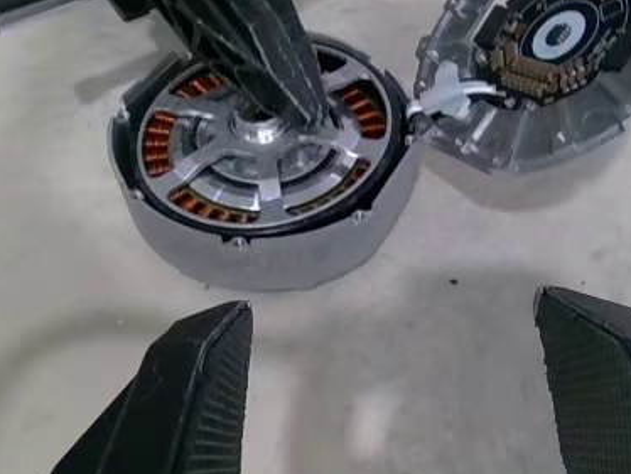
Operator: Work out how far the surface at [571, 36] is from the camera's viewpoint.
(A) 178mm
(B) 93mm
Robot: A
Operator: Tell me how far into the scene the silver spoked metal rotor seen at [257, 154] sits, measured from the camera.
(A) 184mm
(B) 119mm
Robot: A
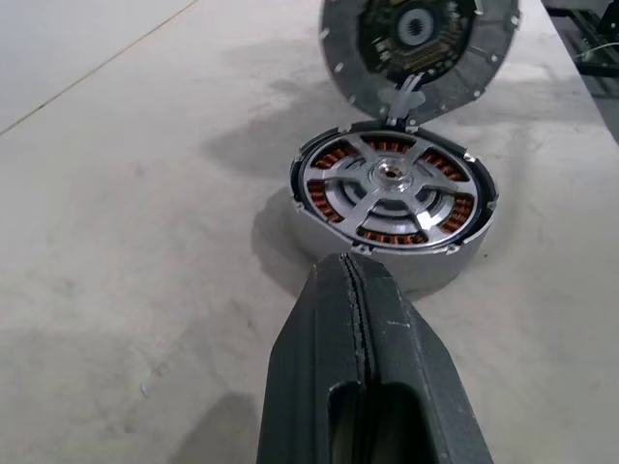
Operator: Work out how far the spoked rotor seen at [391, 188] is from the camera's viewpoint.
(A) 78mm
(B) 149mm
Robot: B
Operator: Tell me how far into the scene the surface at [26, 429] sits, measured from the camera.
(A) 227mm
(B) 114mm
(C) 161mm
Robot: B
